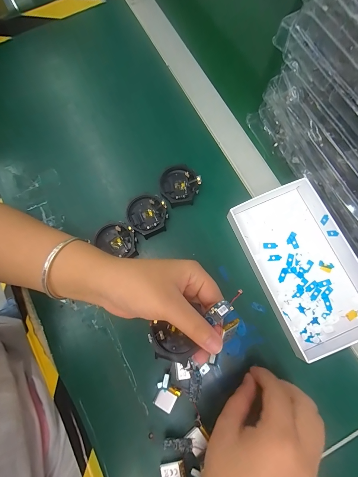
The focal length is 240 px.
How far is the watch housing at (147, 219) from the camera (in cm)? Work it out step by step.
Endpoints: (147, 194), (147, 239)
Real size ≈ 5.4 cm
Size in the image = 239 − 194 = 45 px
Depth = focal length × real size / size in the image = 240 × 5.4 / 45 = 28.8 cm
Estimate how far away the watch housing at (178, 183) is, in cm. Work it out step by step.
Endpoints: (180, 164), (180, 205)
Real size ≈ 5.2 cm
Size in the image = 205 − 164 = 41 px
Depth = focal length × real size / size in the image = 240 × 5.2 / 41 = 30.4 cm
